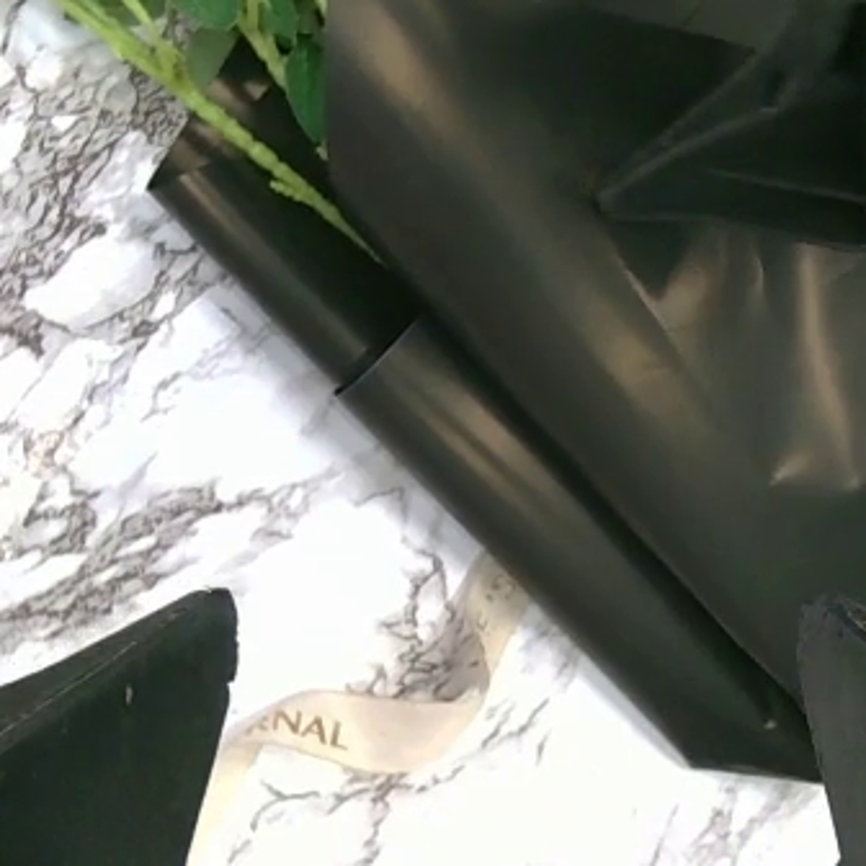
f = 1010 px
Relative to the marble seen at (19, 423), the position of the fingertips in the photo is lower.
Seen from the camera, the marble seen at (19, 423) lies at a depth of 306 mm.
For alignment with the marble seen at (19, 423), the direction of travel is left.
